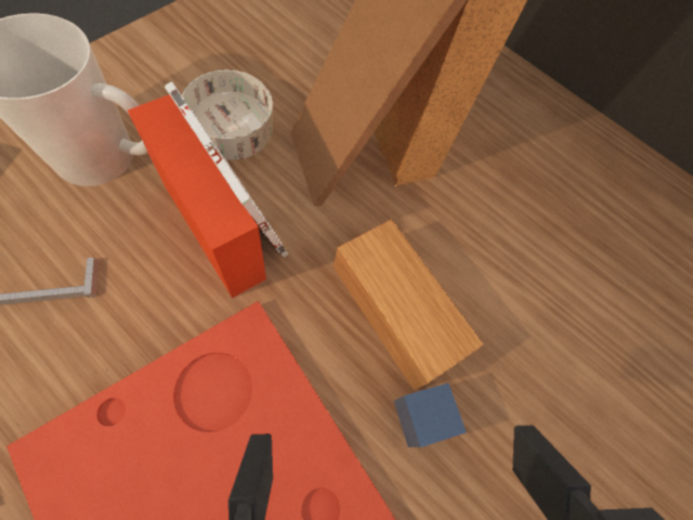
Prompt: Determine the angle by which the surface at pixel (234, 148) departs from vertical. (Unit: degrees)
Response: 2

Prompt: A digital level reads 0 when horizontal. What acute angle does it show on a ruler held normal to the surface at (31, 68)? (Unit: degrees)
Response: 3

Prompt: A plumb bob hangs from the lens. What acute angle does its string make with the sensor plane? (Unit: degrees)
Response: 65

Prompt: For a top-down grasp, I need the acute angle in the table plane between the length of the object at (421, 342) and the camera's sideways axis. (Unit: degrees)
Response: 58

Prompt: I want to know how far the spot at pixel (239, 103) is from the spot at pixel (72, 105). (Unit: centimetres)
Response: 15.3

